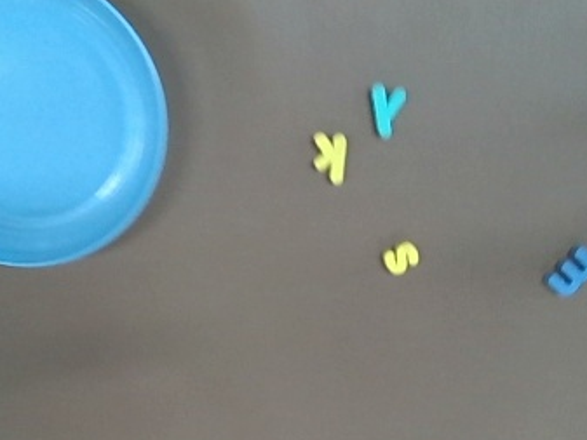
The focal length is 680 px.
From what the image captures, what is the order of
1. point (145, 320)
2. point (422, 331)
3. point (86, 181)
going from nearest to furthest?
point (86, 181), point (145, 320), point (422, 331)

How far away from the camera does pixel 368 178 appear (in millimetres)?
503

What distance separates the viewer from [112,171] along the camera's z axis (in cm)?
46.9

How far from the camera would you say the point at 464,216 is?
0.519 metres

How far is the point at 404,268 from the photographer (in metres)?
0.522

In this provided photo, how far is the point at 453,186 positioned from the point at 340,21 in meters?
0.143

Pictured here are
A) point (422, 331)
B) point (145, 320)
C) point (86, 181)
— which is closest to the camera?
point (86, 181)

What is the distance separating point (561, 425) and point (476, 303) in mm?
139

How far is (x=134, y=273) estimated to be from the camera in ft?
1.621

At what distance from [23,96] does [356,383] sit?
0.329m

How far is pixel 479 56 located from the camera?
0.495m

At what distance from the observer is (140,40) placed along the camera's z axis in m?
0.436

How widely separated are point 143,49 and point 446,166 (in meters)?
0.228

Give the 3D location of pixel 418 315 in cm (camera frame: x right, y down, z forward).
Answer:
(9.6, 7.5, 53.2)

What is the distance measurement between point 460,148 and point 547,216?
0.087 m

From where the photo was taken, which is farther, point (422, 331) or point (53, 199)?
point (422, 331)

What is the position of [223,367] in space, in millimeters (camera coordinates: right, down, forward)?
(-55, 116, 521)

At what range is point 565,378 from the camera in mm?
563

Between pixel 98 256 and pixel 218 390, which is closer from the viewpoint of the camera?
pixel 98 256

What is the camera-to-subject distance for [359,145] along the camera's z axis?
49.7cm

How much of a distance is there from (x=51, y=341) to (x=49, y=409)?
0.060 m

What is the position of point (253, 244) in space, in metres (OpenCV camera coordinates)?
(-0.030, 0.019, 0.502)

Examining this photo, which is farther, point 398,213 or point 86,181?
point 398,213
